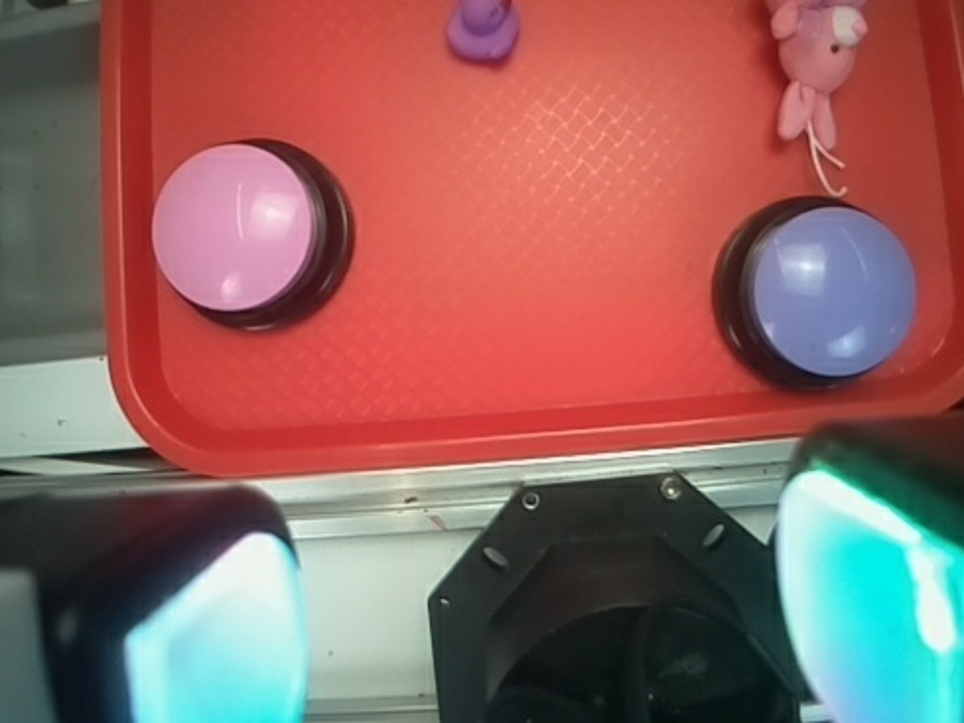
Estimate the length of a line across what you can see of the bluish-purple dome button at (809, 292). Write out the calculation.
Physical size ≈ 8.5 cm
Opposite edges: (714, 292), (915, 292)
Size in the image = 915 - 714 = 201 px
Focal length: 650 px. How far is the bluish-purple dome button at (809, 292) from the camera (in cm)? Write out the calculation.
Depth = focal length · physical size / size in the image = 650 · 8.5 / 201 = 27.5 cm
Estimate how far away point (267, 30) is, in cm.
30.7
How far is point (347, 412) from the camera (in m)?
0.29
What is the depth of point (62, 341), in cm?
30.0
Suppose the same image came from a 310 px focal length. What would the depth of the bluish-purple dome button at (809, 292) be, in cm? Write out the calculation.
Depth = focal length · physical size / size in the image = 310 · 8.5 / 201 = 13.1 cm
